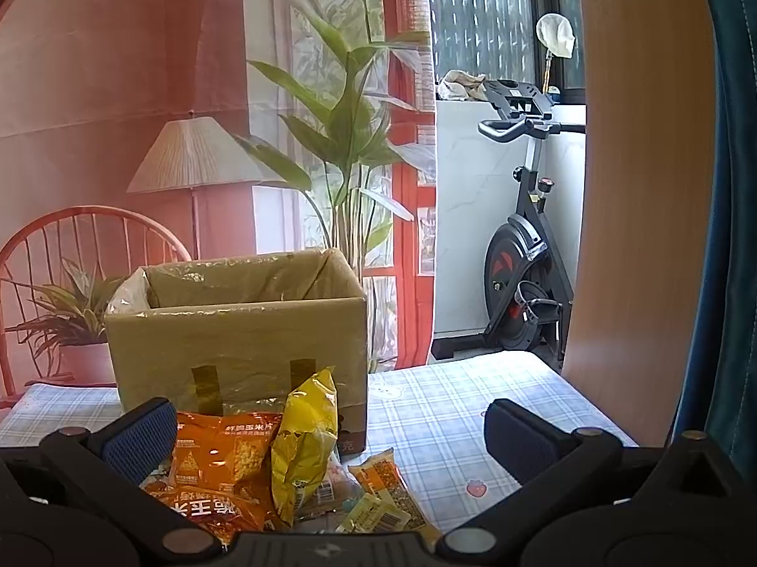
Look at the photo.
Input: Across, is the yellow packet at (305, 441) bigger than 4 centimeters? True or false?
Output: True
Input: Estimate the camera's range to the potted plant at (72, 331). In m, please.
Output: It's about 0.805 meters away.
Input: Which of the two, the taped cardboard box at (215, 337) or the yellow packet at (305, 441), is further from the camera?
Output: The taped cardboard box.
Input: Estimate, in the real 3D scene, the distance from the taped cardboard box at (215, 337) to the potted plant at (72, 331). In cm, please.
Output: Best guess: 44.7 centimeters.
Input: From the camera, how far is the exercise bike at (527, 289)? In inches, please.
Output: About 49.5 inches.
